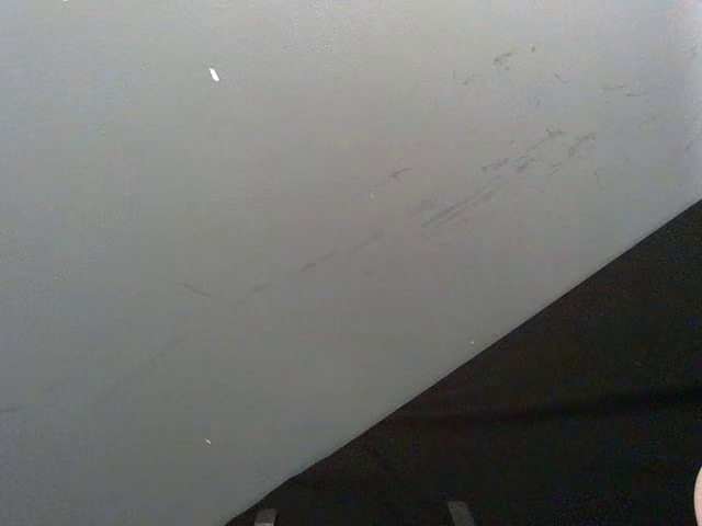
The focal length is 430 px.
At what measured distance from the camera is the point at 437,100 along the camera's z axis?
0.409 meters

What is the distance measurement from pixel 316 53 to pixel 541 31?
0.236m

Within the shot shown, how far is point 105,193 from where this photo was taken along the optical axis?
33.7cm

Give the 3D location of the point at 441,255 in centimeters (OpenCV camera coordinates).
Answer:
(9.1, -0.1, 44.3)

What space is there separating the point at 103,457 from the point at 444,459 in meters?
0.299

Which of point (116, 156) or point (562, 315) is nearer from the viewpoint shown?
point (116, 156)

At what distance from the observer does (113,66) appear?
0.320 m

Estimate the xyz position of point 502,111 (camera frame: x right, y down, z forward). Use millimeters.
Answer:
(152, -147, 436)

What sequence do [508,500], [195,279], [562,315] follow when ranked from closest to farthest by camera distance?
[508,500]
[195,279]
[562,315]

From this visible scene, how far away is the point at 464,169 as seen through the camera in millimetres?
433

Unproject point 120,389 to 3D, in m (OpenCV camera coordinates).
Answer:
(-0.202, 0.116, 0.373)

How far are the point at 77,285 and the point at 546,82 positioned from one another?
481 millimetres

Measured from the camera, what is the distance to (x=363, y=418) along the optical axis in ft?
1.437

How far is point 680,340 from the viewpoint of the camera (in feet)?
1.200

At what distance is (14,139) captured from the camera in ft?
1.027

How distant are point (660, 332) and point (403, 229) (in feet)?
0.811

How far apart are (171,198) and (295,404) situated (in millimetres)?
223

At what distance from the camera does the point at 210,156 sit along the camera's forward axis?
13.92 inches

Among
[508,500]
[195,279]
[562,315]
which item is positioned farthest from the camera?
[562,315]

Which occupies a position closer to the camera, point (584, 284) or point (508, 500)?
point (508, 500)

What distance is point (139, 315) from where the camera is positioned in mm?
364

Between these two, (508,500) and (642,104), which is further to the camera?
(642,104)

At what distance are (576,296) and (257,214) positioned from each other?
1.186 ft
